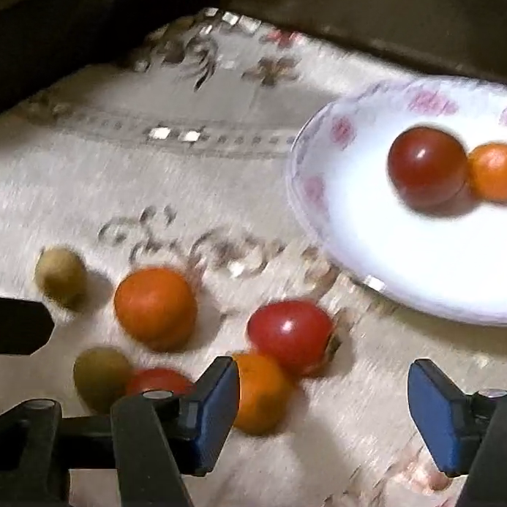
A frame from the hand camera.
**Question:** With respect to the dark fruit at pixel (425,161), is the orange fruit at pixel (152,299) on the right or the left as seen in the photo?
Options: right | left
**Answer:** left

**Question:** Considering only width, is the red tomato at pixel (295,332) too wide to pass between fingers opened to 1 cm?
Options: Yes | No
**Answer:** Yes

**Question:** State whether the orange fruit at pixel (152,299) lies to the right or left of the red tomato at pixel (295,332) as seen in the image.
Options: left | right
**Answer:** left

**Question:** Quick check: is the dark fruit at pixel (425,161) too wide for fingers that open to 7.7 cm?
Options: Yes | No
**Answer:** No

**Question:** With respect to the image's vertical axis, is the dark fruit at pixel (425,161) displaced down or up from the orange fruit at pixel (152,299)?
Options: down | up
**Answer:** up

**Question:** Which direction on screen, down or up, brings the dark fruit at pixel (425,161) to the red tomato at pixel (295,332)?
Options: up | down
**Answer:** down

